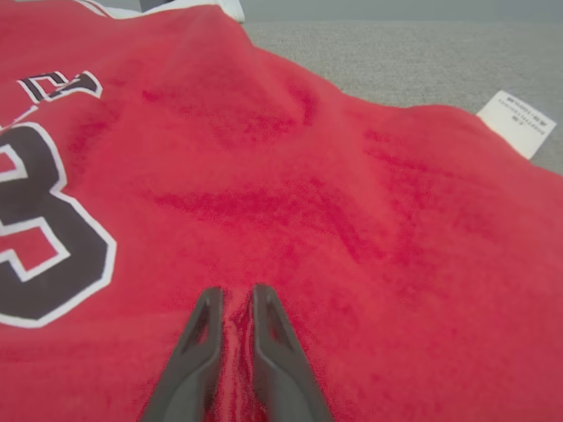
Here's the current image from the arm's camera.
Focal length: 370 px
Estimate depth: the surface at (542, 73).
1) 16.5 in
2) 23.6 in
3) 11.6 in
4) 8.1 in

4

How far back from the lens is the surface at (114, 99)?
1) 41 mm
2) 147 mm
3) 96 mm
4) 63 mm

2

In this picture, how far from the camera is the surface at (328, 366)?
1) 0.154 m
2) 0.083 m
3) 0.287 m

2

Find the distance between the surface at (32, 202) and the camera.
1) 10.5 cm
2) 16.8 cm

1

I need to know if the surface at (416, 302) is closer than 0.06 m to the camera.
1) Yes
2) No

2

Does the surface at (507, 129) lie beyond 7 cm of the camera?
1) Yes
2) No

1

